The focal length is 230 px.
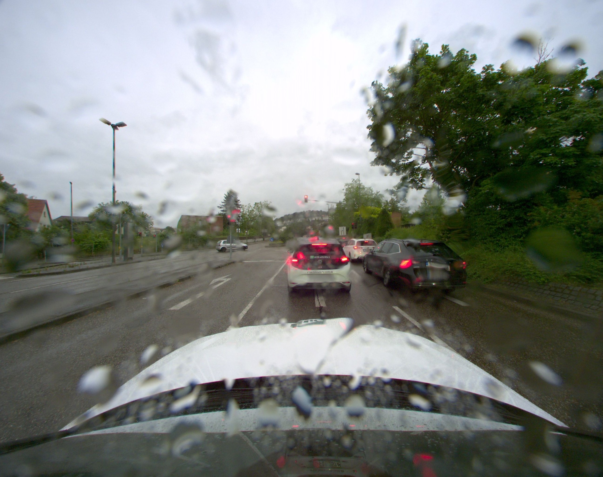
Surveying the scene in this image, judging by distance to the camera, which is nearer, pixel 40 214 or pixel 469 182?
pixel 469 182

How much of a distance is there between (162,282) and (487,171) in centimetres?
1326

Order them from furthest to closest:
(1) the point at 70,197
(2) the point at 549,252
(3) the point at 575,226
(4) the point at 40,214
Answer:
1. (4) the point at 40,214
2. (1) the point at 70,197
3. (2) the point at 549,252
4. (3) the point at 575,226

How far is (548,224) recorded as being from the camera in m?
6.80

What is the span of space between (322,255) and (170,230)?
40.9 meters

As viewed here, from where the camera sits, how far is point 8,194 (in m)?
28.4

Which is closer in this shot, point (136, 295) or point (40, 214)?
point (136, 295)

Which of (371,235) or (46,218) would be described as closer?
(371,235)

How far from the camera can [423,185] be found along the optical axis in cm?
1531

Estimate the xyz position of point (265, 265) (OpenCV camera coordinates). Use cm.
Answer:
(-227, 157, 1259)

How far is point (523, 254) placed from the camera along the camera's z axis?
6628 millimetres

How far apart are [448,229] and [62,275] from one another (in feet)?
62.6

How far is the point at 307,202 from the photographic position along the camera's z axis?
2938 centimetres

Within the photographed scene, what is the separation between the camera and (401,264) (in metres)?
5.72

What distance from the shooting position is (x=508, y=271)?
21.8 feet

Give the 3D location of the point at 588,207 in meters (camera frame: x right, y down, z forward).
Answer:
(7.69, -0.79, 6.12)

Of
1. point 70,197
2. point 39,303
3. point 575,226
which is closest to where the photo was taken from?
point 39,303

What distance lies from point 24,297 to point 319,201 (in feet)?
85.5

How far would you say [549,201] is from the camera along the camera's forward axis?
744 cm

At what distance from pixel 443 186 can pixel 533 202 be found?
15.9ft

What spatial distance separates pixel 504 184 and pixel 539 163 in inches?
44.9

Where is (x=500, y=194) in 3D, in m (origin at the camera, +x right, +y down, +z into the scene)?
(7.54, -1.62, 8.75)

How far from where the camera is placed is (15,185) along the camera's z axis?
28.0 metres
